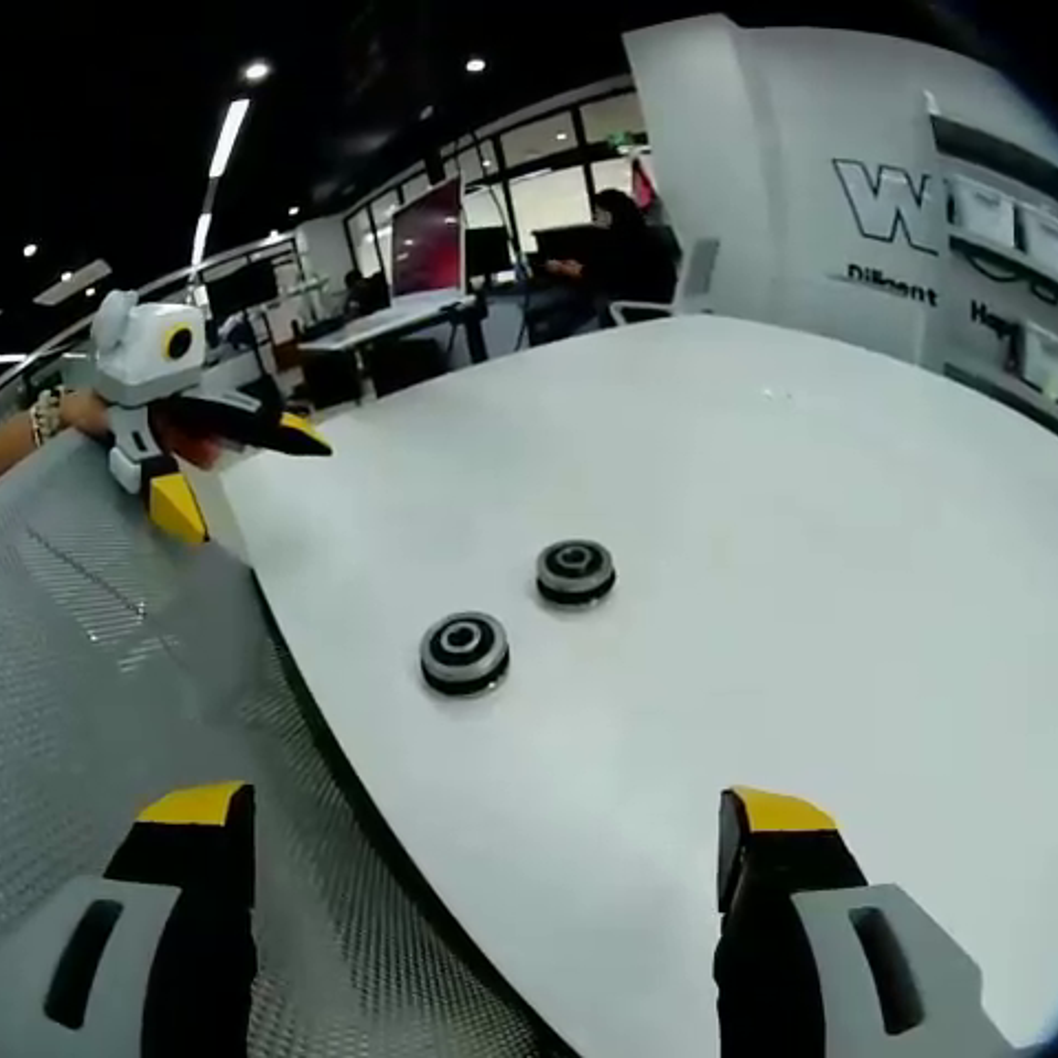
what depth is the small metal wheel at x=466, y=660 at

208 mm

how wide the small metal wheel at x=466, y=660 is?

41 mm

